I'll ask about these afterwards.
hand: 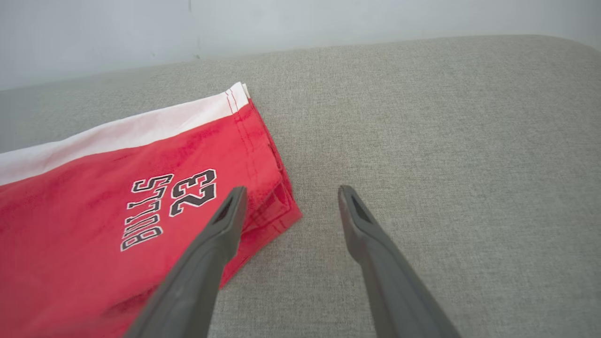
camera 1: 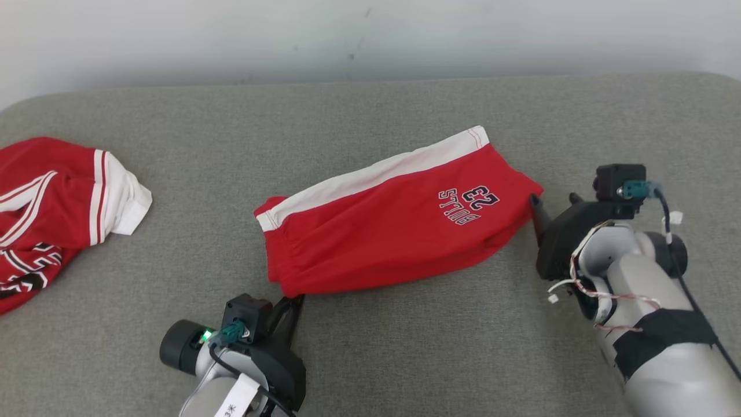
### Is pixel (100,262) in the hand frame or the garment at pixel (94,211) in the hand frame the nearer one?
Pixel (100,262) in the hand frame.

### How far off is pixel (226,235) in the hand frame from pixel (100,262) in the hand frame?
9.6 centimeters.

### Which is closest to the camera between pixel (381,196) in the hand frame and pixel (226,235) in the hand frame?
Pixel (226,235) in the hand frame.

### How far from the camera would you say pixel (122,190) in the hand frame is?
15.0 centimeters.

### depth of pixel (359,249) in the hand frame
8.0 centimeters.

